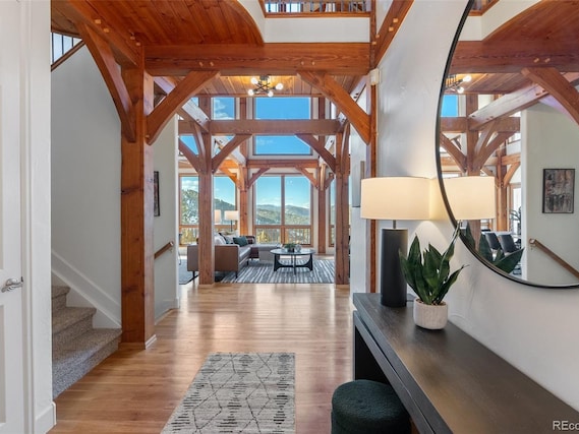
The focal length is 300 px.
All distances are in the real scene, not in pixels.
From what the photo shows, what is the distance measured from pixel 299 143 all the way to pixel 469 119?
8.87m

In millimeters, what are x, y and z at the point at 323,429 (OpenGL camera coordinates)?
(204, -1287, -1801)

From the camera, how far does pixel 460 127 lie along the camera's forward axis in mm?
1498

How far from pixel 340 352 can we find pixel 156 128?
2779 mm

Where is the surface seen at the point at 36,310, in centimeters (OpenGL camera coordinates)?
(-145, -54, -173)

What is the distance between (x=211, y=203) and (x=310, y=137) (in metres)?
2.34

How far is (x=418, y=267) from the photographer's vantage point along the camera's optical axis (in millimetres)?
1373

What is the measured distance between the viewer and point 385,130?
8.66ft

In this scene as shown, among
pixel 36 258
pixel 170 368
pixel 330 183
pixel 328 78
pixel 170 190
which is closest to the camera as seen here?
pixel 36 258

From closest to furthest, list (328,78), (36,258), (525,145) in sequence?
1. (525,145)
2. (36,258)
3. (328,78)

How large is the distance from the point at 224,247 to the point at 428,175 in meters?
5.03

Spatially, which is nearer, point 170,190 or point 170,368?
point 170,368

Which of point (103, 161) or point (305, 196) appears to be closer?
point (103, 161)

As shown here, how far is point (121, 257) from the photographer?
9.53 ft

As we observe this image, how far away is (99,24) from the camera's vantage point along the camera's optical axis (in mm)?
2365

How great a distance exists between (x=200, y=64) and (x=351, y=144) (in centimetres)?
253

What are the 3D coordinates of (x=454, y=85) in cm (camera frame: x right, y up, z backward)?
(84, 67, -151)

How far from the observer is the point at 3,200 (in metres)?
1.56

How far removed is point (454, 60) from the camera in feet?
4.81

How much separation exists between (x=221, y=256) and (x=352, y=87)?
4.02 meters

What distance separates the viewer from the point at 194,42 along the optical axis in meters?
2.90

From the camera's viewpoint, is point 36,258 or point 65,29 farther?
point 65,29

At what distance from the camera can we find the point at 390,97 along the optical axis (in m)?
2.49
